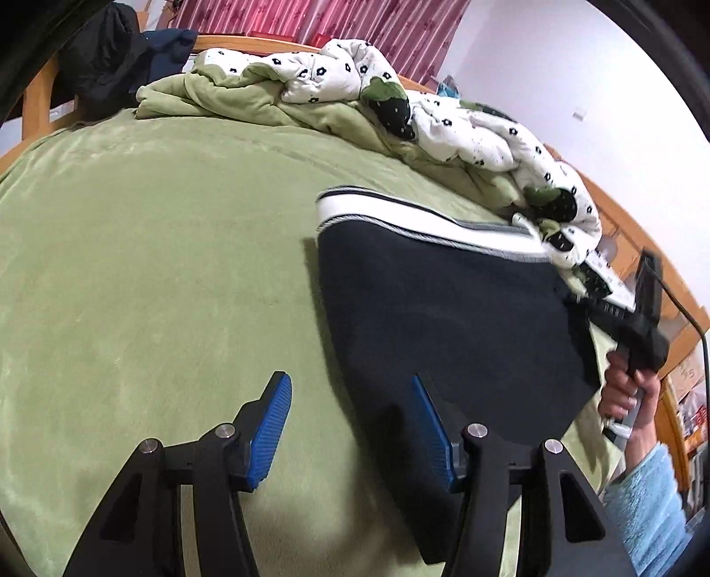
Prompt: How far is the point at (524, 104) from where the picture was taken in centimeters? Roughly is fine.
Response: 115 cm.

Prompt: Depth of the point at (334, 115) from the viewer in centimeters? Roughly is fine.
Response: 55 cm.

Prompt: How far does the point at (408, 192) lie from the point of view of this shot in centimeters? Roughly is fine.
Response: 48 cm.

